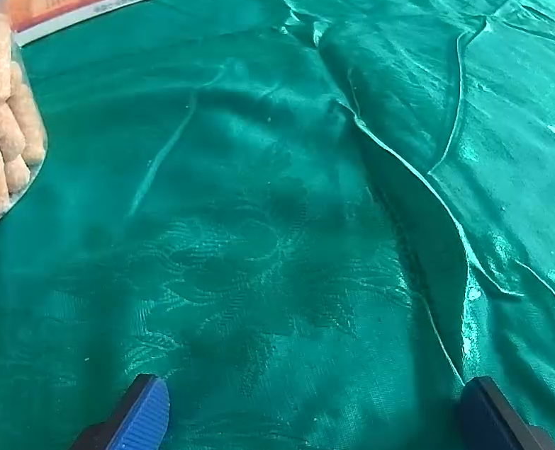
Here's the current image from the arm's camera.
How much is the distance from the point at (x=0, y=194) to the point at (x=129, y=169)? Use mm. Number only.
63

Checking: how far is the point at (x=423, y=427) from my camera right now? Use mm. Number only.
105

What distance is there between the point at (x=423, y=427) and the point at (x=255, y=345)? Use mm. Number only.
54

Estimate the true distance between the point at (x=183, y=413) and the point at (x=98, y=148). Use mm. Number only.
142

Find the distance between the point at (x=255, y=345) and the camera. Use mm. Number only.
126

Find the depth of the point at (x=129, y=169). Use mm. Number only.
189

